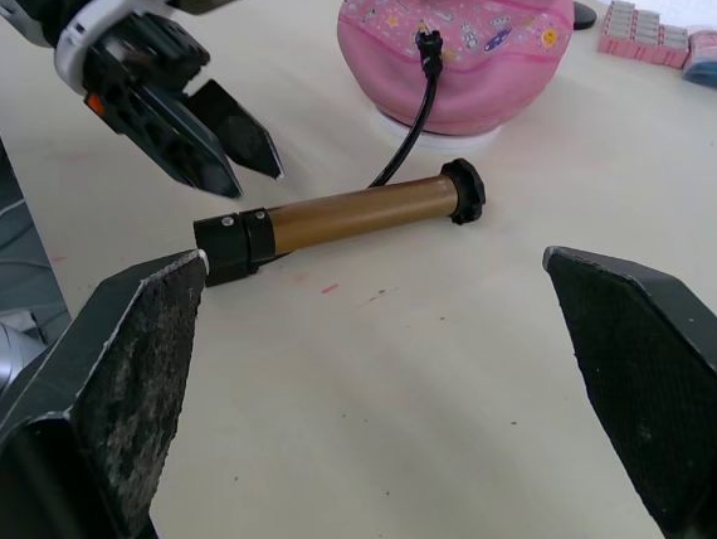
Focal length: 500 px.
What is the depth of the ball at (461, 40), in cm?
36.7
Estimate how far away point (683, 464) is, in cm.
6.4
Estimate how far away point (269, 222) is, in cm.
28.0
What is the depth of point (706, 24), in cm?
63.4
